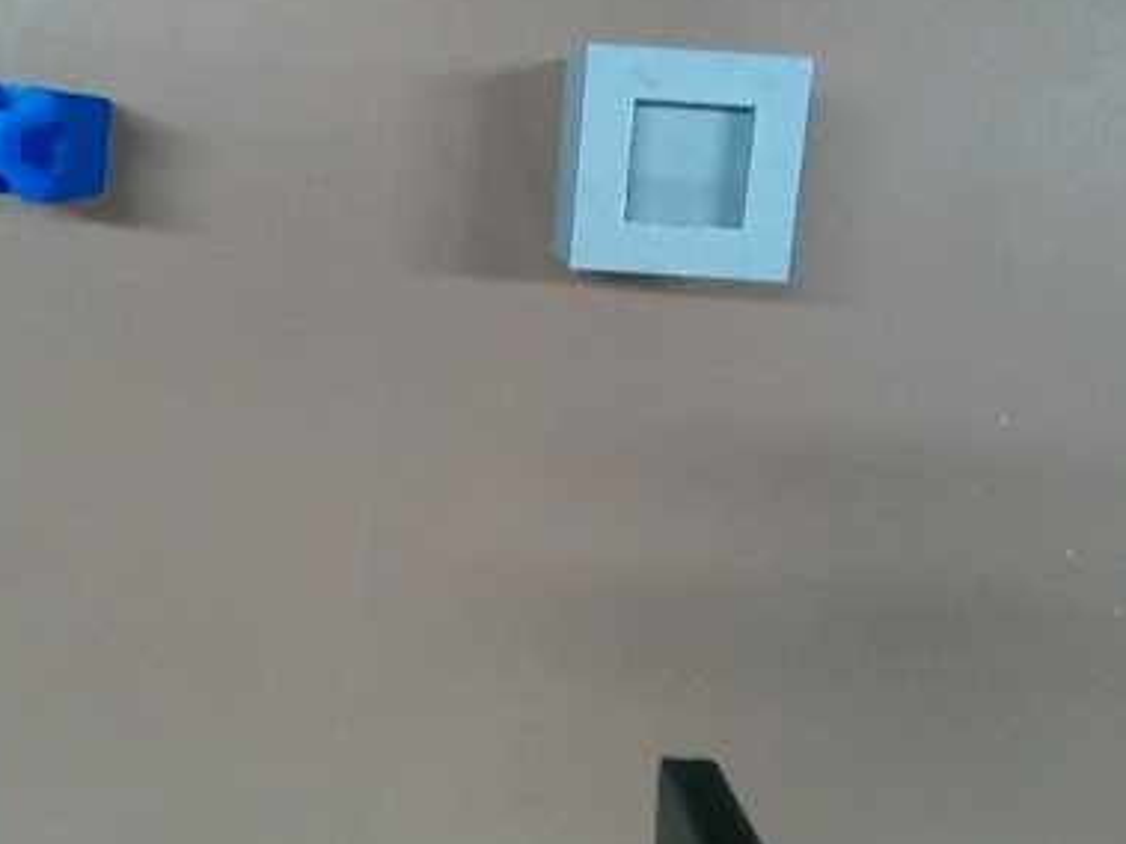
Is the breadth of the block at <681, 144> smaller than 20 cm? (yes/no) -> yes
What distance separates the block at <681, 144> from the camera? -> about 47.0 cm
